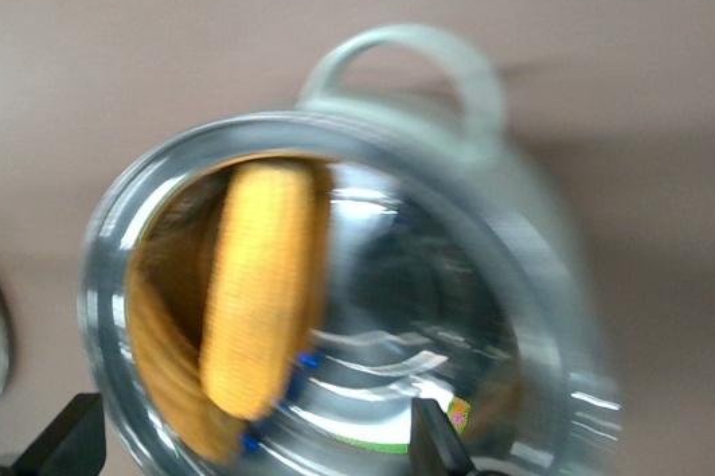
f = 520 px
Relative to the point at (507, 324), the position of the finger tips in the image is lower.
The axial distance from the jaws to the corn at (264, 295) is 8.7 cm.
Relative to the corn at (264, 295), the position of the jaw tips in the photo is lower.
